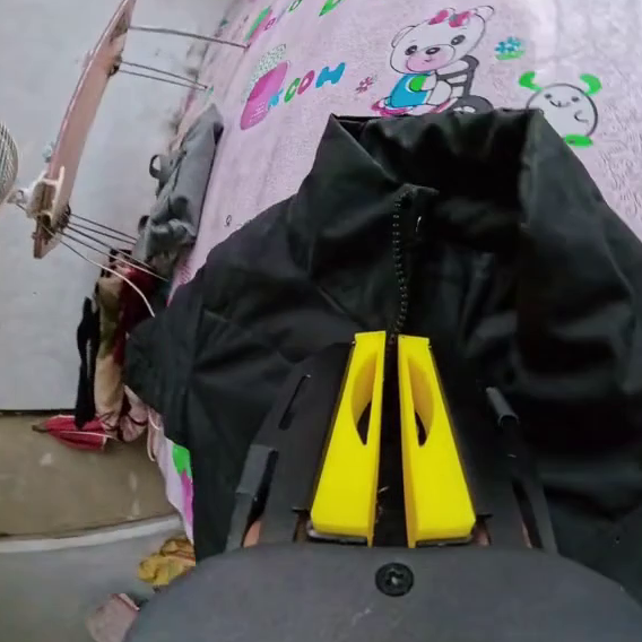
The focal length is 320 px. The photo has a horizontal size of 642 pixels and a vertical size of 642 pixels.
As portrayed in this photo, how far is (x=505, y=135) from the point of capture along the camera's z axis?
0.122 m

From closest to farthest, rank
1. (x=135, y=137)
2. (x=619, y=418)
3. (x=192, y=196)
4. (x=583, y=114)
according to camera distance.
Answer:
(x=619, y=418)
(x=583, y=114)
(x=192, y=196)
(x=135, y=137)

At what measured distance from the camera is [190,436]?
0.430 m

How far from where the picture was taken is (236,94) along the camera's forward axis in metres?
0.648

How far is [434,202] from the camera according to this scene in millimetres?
166

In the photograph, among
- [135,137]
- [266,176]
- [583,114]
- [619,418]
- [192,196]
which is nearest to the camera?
[619,418]

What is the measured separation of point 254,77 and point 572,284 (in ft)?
2.464

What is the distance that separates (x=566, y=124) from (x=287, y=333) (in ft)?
0.833

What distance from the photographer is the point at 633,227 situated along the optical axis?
0.107 m

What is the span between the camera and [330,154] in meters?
0.216

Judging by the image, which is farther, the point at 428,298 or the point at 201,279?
the point at 201,279

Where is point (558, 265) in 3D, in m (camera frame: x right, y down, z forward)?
(0.077, -0.020, 0.084)

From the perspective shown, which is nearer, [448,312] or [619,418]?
[619,418]

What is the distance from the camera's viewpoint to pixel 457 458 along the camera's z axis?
0.065 metres

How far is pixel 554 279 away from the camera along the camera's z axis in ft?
0.281

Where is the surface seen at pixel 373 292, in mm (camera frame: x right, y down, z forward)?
(33, -19, 201)

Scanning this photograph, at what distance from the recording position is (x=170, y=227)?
64.0cm

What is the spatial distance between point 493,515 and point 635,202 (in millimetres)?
175

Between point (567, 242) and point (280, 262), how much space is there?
0.729 ft

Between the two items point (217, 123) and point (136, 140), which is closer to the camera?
point (217, 123)

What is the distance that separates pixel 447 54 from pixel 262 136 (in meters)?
0.331

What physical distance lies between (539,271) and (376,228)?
4.59 inches

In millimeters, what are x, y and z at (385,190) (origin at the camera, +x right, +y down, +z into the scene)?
(39, -83, 188)
